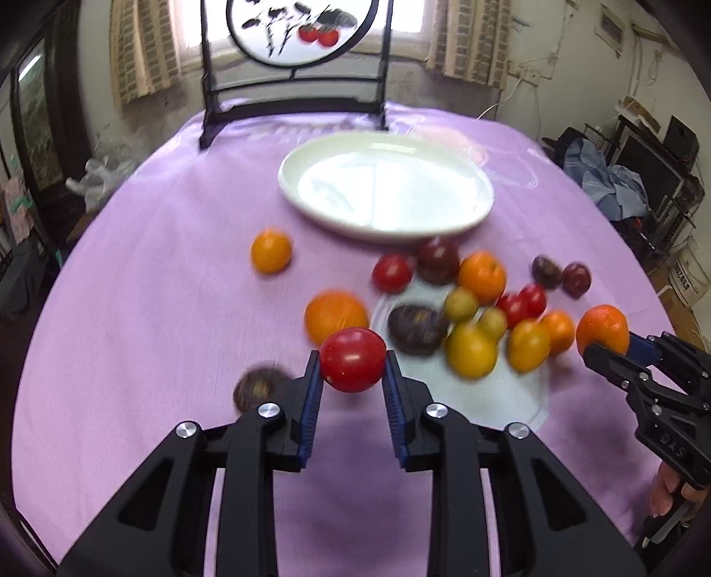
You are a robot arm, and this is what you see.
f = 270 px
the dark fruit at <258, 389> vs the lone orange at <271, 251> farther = lone orange
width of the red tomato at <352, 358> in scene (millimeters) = 27
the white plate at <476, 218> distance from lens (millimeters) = 238
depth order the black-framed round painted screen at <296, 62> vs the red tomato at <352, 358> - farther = black-framed round painted screen
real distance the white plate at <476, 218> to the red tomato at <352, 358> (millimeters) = 203
